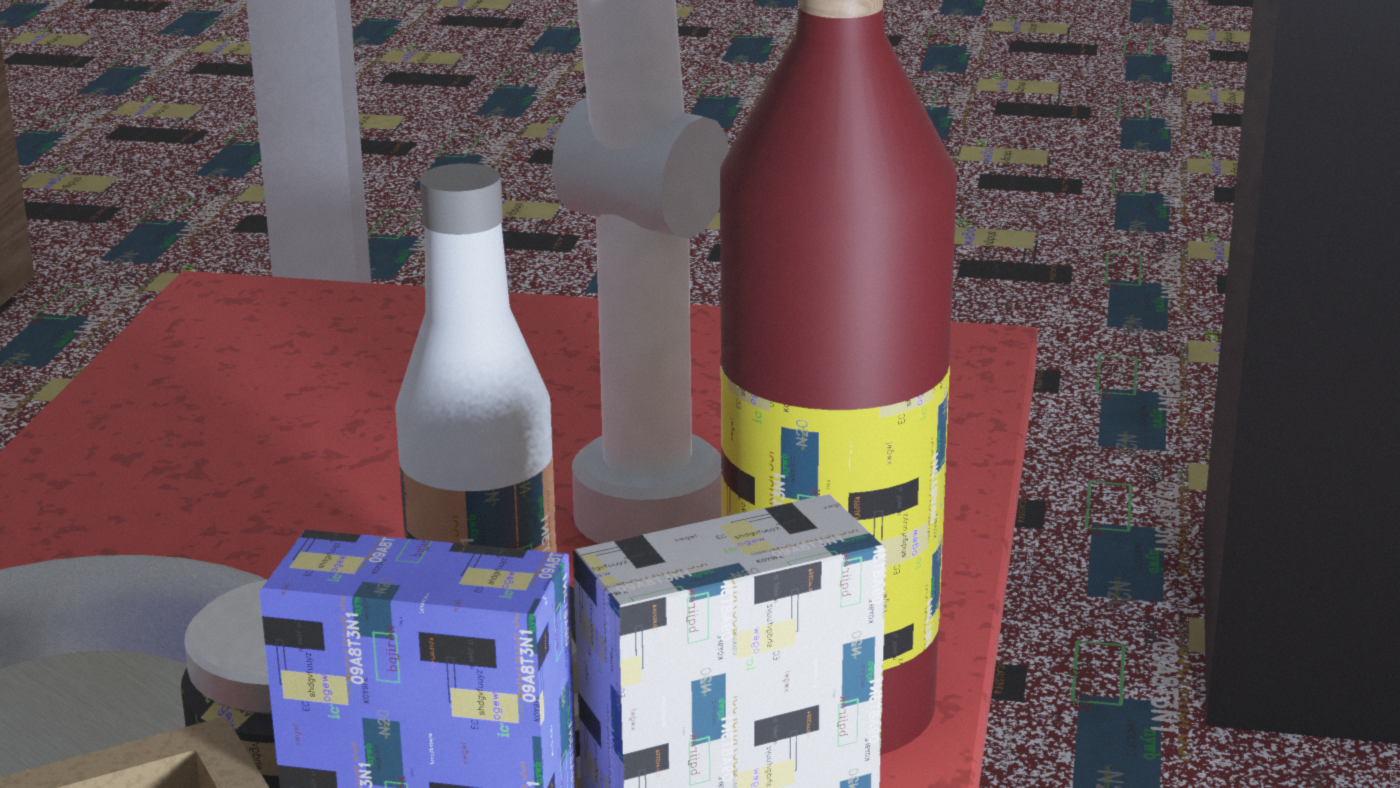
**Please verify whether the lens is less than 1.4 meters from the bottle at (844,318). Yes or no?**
yes

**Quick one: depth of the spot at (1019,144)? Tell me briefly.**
3.39 meters, roughly.

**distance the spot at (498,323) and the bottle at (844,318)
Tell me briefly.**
Estimated: 0.13 meters.

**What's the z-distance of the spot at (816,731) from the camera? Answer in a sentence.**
I'd say 0.73 meters.

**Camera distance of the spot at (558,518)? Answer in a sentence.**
It's 1.11 meters away.

